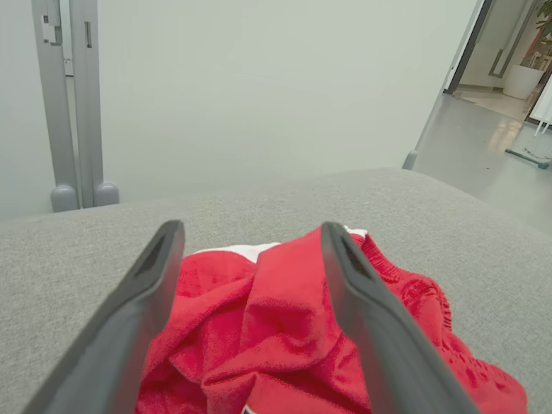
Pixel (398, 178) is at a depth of 56.7cm.
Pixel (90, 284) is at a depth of 22.7cm.
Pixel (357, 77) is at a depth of 82.9cm.
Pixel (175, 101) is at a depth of 59.6cm.
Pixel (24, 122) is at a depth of 48.1cm.
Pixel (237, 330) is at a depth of 14.8cm.
